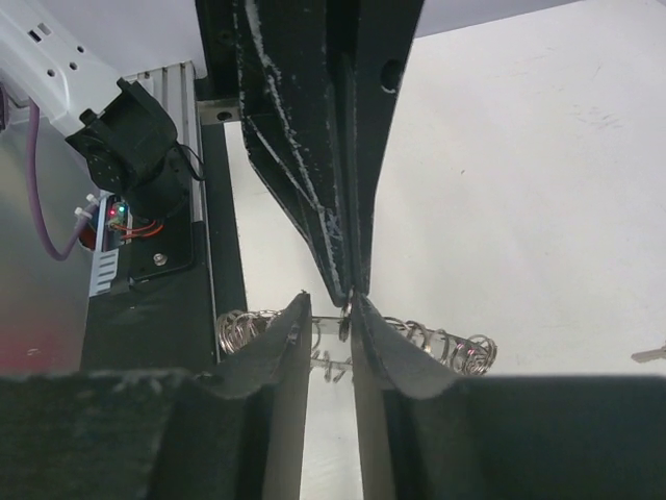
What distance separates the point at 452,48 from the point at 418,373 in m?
0.657

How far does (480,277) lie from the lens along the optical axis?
1.308 ft

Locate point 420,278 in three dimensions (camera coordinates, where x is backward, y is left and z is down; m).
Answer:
(-0.405, -0.086, 0.023)

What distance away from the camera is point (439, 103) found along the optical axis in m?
0.548

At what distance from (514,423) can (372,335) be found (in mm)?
73

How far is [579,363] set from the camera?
1.130 ft

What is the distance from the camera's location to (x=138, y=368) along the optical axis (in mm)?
378

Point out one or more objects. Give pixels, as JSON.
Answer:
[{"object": "keyring", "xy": [437, 339]}]

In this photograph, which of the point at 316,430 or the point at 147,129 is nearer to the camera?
the point at 316,430

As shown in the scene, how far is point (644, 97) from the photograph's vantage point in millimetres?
514

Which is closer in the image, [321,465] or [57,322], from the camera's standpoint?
[321,465]

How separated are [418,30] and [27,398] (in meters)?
0.801

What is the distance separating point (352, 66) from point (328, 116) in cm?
1.6

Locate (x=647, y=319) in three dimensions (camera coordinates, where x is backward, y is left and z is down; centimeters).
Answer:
(-35.9, -28.1, 5.7)

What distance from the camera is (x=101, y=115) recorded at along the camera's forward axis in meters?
0.351

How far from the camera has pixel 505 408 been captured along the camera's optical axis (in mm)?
38

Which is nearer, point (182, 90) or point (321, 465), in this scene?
point (321, 465)

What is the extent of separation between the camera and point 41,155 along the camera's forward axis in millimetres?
579
